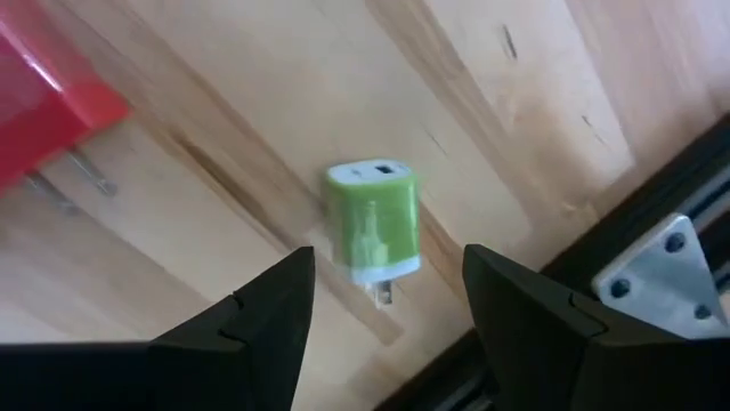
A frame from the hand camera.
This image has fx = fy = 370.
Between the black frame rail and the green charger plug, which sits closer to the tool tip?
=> The green charger plug
